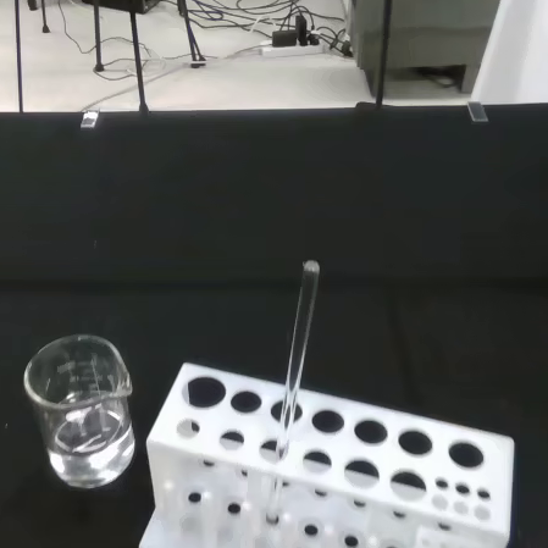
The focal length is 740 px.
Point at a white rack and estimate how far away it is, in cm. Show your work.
Pixel: (325, 477)
Opposite edges: (148, 456), (507, 536)
Apparent size = sqrt((507 - 148)**2 + (536 - 456)**2) = 368 px
Physical size ~ 22.6 cm
Distance = focal length * physical size / apparent size = 740 * 22.6 / 368 = 45.4 cm
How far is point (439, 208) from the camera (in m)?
0.81
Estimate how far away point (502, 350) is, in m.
0.66
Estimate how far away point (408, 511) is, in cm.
44.5
